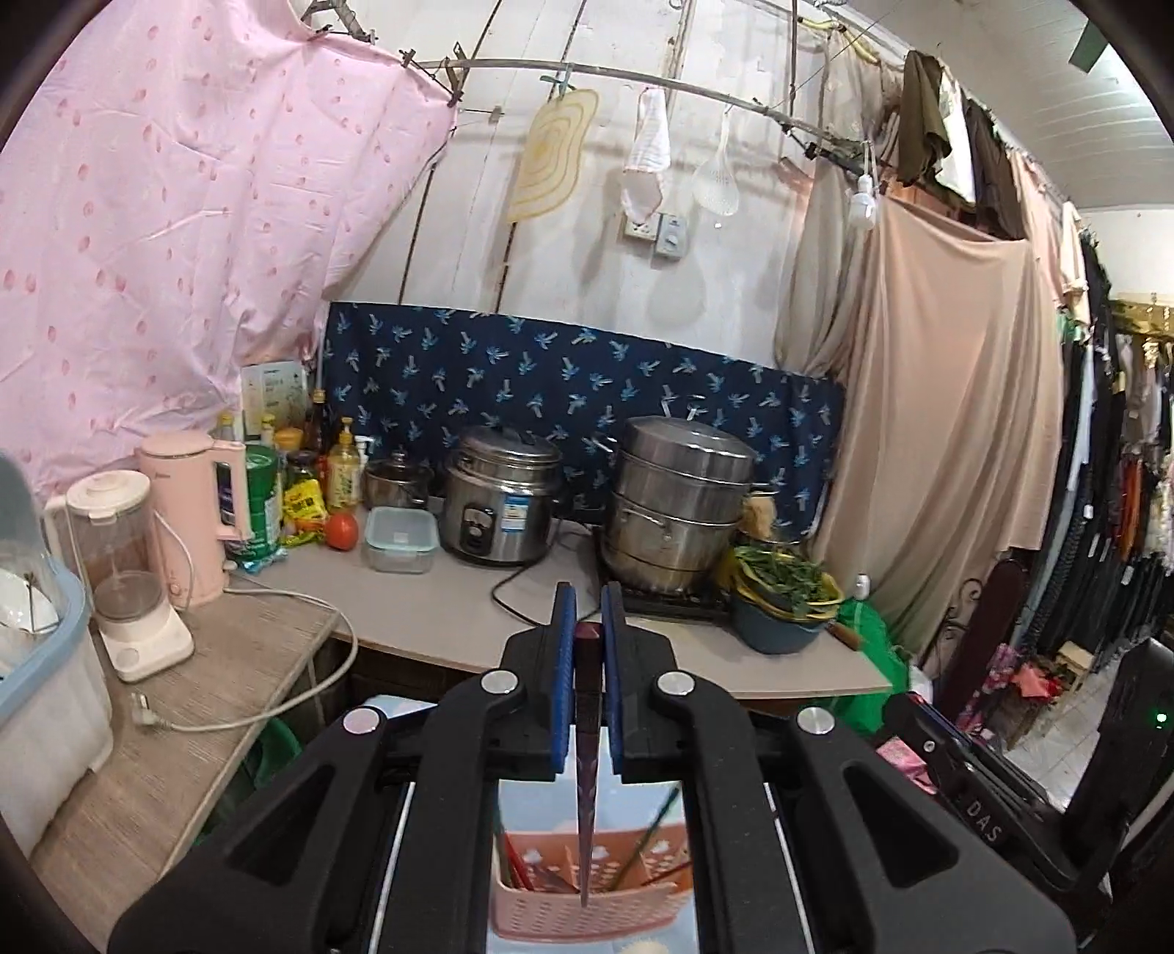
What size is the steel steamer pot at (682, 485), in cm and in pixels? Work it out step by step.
Physical span ~ 34.2 cm
Edges: (675, 419), (675, 592)
Span in the image = 592 - 419 = 173 px
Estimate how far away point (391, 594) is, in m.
0.742
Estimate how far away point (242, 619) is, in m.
0.500
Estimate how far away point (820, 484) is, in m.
1.116
